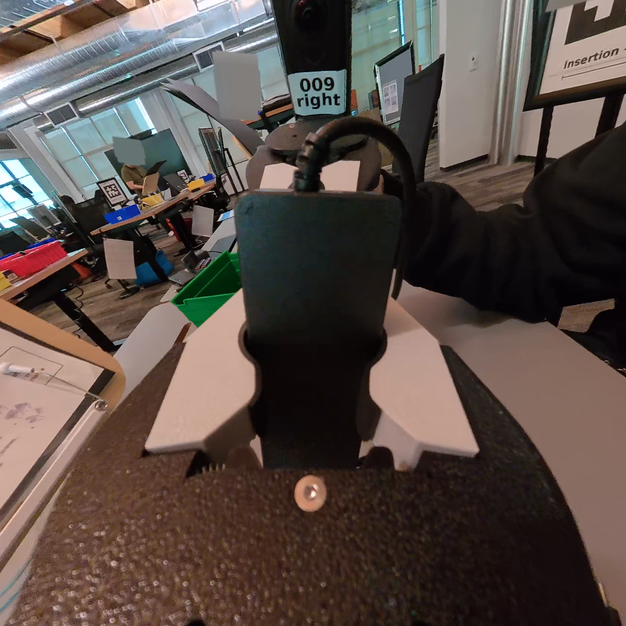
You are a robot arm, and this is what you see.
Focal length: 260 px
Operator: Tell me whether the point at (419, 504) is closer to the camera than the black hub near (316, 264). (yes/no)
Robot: yes
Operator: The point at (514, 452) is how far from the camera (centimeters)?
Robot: 6.1 cm
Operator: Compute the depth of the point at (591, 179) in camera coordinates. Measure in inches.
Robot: 11.0 in
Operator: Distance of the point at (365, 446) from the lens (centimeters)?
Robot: 26.2 cm
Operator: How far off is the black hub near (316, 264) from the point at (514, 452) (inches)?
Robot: 2.7 in
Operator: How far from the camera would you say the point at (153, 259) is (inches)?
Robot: 121.1 in
